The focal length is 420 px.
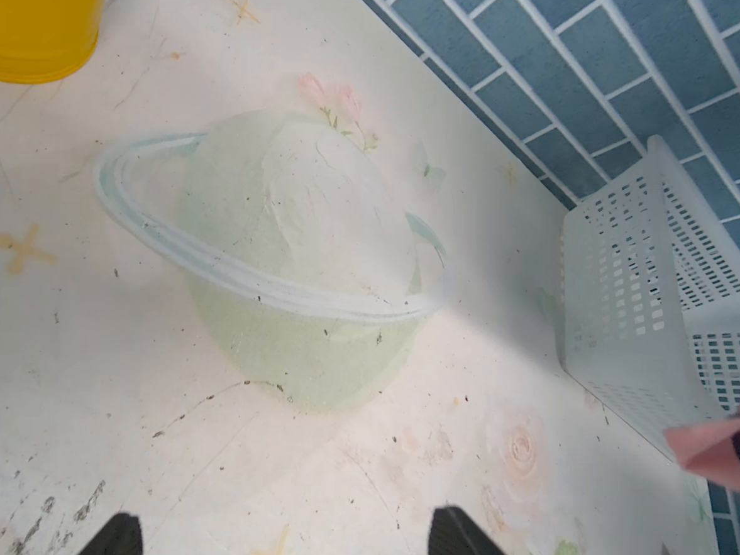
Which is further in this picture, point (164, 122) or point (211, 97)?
point (211, 97)

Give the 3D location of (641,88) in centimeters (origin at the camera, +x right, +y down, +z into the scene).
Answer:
(25.3, -17.1, 45.9)

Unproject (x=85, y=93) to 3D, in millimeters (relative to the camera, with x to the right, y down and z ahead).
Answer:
(-149, -90, 194)

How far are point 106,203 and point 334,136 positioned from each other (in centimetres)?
17.8

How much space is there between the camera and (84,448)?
0.163m

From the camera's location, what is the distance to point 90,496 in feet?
0.529

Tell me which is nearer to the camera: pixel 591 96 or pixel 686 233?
pixel 591 96

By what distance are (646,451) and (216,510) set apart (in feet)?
1.750

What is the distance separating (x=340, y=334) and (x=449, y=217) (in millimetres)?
174

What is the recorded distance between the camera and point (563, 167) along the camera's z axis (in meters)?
0.550

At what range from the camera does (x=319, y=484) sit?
24.2 centimetres

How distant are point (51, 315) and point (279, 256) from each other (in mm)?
128

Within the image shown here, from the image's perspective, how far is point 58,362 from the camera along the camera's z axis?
0.163m

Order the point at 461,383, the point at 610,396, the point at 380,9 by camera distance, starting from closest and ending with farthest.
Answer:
the point at 461,383 → the point at 380,9 → the point at 610,396

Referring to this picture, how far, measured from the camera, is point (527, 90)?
0.467 m

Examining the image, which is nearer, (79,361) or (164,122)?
(79,361)

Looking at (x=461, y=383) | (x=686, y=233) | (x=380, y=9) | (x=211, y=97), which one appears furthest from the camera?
(x=686, y=233)

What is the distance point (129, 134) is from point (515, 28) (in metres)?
0.359

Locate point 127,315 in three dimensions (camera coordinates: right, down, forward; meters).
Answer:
(-0.118, 0.018, 0.187)

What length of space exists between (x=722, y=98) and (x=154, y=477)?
565 millimetres

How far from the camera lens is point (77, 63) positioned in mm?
189

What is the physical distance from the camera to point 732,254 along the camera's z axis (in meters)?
0.614

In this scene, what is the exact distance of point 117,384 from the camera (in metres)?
0.178
